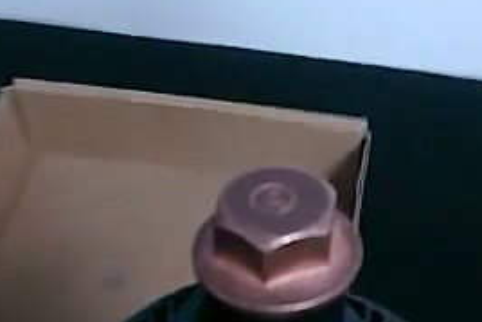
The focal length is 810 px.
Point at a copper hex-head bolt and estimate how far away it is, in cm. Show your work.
Location: (277, 250)
Endpoints: (244, 310), (320, 178)
Apparent span = sqrt((320 - 244)**2 + (310 - 178)**2) = 152 px
Actual span ~ 2.0 cm
Distance = focal length * actual span / apparent span = 810 * 2.0 / 152 = 10.7 cm
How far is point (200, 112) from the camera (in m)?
0.34
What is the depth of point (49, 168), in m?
0.37
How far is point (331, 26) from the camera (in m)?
0.40
